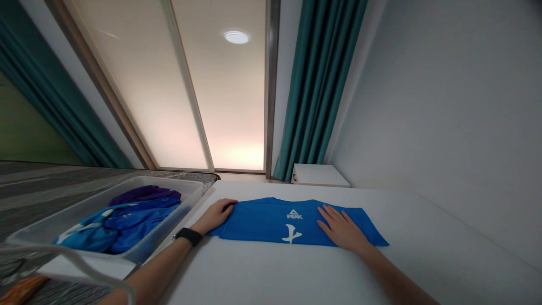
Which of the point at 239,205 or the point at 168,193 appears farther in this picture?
the point at 168,193

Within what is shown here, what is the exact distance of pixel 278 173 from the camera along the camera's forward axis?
165.8 cm

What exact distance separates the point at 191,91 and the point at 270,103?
0.820m

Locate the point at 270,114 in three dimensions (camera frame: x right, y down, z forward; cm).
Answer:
(-0.4, -53.7, 133.1)

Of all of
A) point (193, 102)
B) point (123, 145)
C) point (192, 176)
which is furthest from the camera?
point (123, 145)

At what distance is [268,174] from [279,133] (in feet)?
2.586

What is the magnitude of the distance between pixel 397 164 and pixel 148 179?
1.445m

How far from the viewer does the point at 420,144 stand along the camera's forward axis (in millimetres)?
841

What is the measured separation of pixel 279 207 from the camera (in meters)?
0.479

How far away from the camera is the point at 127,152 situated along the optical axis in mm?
1926

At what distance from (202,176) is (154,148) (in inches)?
56.20

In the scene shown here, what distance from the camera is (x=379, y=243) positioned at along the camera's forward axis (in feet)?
1.168

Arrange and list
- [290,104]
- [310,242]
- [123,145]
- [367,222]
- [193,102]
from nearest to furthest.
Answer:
[310,242], [367,222], [290,104], [193,102], [123,145]

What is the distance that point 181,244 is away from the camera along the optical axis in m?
0.316

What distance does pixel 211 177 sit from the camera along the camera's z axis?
3.304 feet

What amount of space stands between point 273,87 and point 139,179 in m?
1.256

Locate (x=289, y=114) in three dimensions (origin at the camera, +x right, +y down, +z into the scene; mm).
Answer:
(170, -485, 1207)

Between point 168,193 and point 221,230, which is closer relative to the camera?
point 221,230

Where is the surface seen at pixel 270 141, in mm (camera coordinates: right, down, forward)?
(-2, -200, 1496)

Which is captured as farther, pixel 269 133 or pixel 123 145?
pixel 123 145

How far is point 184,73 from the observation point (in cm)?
123.3

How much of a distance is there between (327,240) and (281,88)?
132.4cm

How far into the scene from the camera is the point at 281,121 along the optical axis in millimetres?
1300
